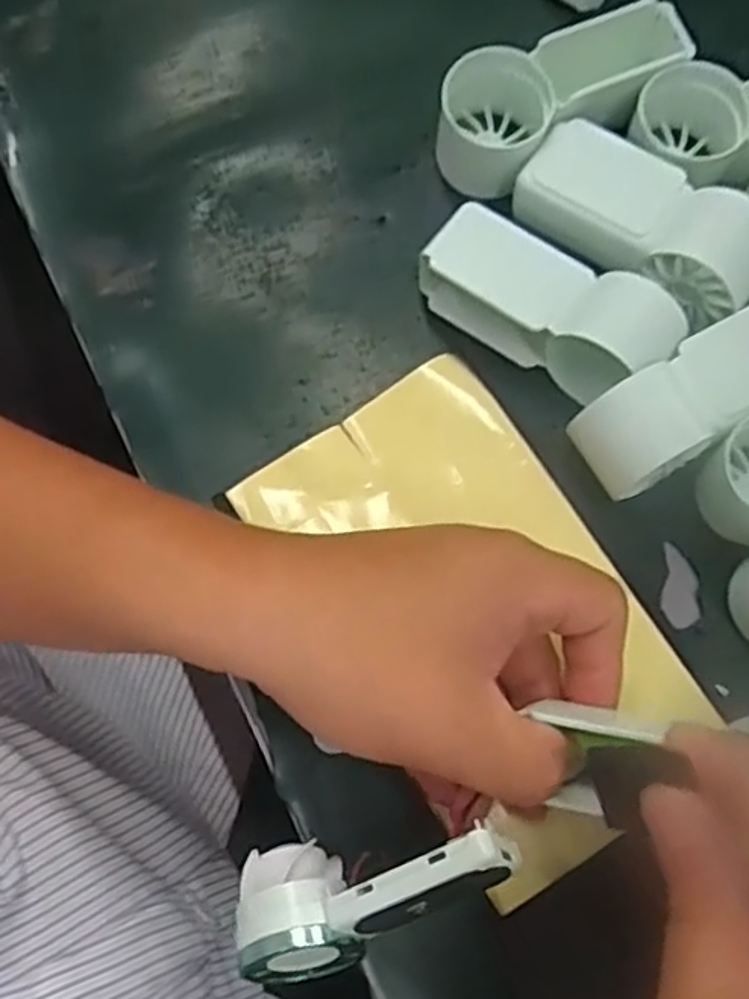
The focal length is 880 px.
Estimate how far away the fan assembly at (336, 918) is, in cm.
26.0
